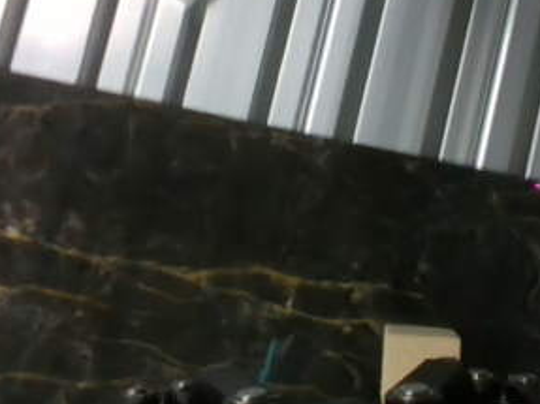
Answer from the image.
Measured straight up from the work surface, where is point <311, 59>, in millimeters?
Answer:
about 0 mm
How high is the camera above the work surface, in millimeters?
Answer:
about 383 mm
